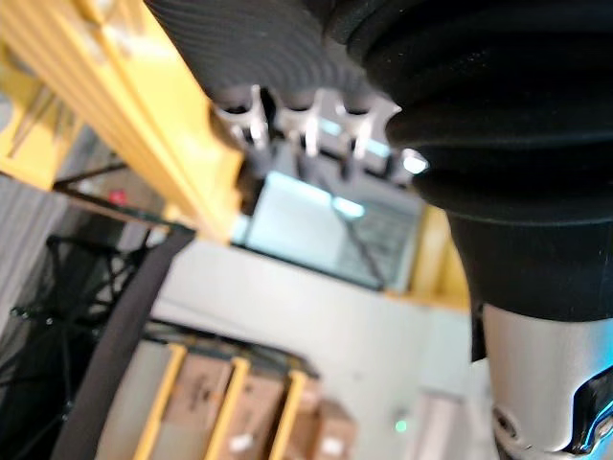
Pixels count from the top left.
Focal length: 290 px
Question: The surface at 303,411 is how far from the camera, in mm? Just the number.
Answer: 1361

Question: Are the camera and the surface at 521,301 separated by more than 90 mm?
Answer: No

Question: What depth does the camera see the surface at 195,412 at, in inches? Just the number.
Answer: 48.1

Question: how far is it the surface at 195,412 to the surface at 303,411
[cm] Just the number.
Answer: 47.4

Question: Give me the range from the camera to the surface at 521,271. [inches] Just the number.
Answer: 2.7

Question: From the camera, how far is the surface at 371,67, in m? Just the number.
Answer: 0.064

